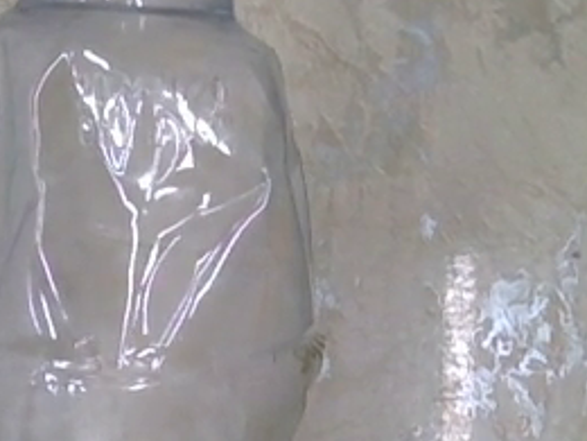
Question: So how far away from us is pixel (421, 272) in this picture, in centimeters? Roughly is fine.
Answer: 34 cm.

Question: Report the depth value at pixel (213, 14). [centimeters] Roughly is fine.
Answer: 10 cm.

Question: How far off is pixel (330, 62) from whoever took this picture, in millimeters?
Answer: 376 mm.

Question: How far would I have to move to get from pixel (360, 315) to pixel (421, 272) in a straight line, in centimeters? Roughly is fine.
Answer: 3 cm.

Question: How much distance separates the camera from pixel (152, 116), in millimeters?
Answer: 88 mm.

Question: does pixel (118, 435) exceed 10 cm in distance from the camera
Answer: No.

